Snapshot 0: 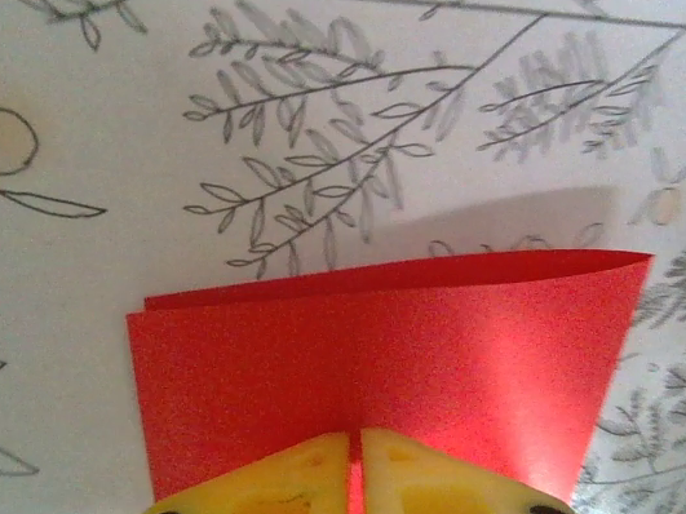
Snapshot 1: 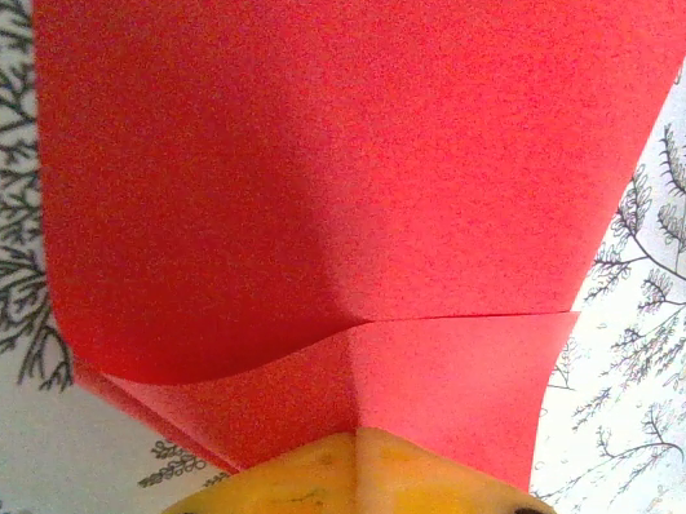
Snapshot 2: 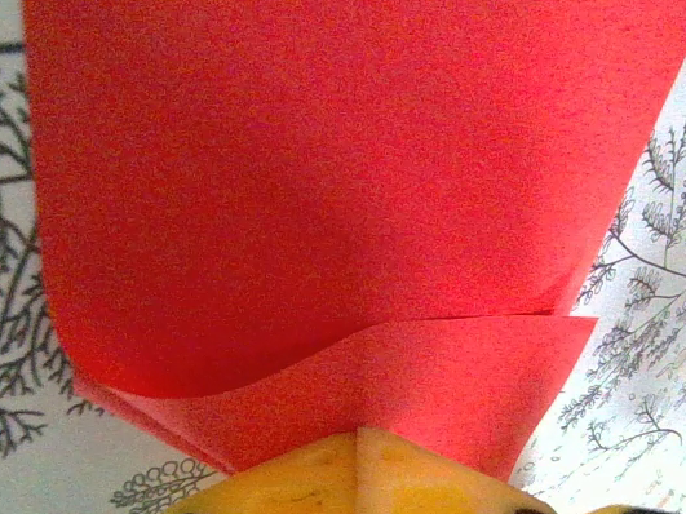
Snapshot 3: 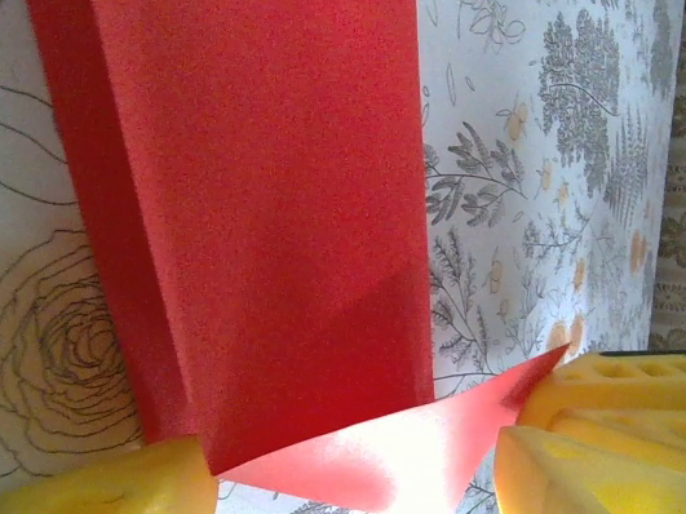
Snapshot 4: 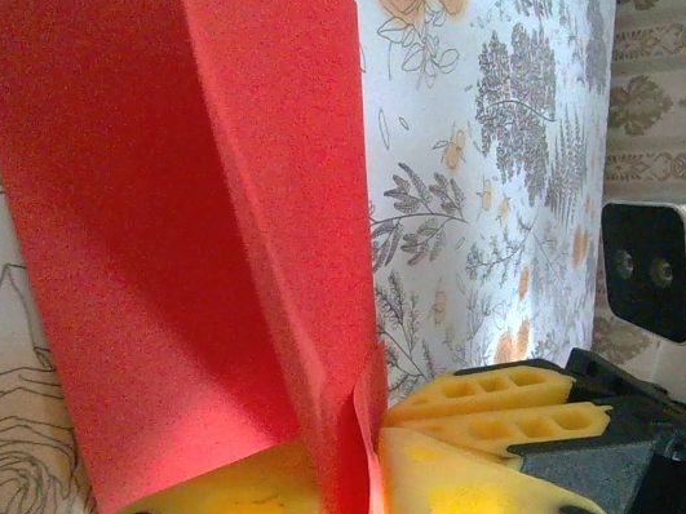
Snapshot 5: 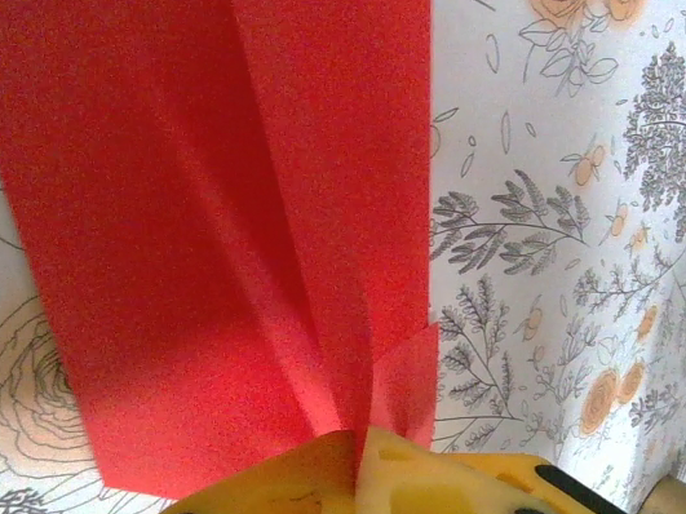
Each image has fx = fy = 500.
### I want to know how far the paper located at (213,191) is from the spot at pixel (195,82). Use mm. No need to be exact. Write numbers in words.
Twenty-one millimetres

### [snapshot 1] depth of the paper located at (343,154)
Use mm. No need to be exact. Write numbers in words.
Sixty-seven millimetres

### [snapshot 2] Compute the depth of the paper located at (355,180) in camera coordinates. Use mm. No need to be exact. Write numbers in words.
Sixty-nine millimetres

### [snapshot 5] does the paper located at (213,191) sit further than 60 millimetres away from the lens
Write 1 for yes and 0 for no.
1

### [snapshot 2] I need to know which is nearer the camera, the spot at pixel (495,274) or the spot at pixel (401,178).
The spot at pixel (401,178)

